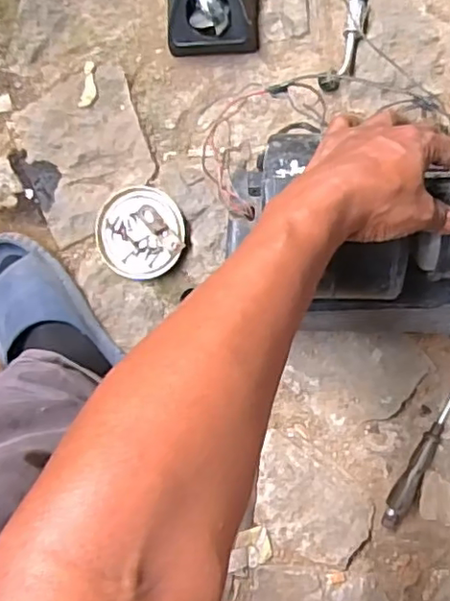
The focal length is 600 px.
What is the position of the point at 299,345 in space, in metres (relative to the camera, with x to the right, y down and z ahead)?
(0.088, 0.053, 0.702)

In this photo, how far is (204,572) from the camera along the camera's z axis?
23.1 cm

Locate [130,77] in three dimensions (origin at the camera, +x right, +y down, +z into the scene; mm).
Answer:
(-111, -262, 732)

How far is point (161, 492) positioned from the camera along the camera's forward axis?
0.227m

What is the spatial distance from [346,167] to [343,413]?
0.407 m

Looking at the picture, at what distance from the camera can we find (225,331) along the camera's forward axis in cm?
27.4

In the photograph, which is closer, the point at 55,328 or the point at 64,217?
the point at 55,328

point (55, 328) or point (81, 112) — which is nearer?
point (55, 328)

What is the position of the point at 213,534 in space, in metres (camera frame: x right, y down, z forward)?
(-0.004, 0.094, 0.239)

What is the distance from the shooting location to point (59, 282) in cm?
70.0

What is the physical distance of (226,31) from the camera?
0.692 metres

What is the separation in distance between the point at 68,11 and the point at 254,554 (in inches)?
26.60

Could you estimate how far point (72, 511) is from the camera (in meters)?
0.214

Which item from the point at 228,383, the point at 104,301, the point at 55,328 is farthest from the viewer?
the point at 104,301

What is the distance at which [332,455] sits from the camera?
0.698m

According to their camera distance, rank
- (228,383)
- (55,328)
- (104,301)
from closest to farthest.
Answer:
(228,383) → (55,328) → (104,301)

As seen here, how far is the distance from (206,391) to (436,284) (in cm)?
32.6

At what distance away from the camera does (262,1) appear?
0.717 metres

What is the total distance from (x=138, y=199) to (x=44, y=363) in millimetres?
231

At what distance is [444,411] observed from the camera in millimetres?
678

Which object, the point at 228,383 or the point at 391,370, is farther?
the point at 391,370

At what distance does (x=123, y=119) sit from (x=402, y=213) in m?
0.456

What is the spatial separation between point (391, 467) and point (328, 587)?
0.513ft
